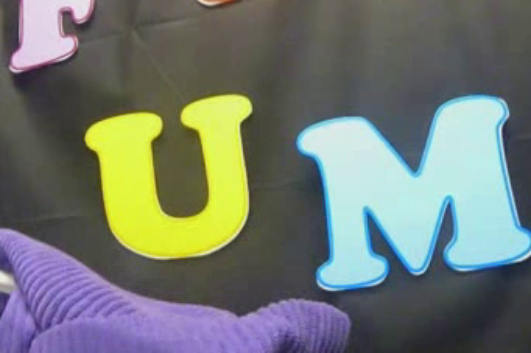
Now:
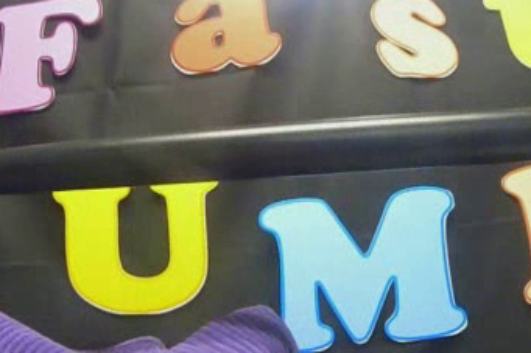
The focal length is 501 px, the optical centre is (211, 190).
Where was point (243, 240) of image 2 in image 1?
[283, 168]
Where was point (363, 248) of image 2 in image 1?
[413, 167]
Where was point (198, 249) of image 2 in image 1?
[237, 183]
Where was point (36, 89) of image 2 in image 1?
[59, 40]
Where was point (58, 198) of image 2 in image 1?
[91, 144]
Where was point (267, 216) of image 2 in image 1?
[305, 140]
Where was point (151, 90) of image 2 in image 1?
[175, 26]
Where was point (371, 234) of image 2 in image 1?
[420, 151]
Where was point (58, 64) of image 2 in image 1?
[78, 13]
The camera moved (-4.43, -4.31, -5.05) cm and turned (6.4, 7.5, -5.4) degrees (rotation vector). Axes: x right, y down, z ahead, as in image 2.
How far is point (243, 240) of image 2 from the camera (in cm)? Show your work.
In image 1: (283, 168)
Lens distortion: too large to triangulate
Depth by eye ≈ 98.1 cm
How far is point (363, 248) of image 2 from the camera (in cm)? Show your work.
In image 1: (413, 167)
Lens distortion: too large to triangulate
Depth by eye ≈ 92.3 cm
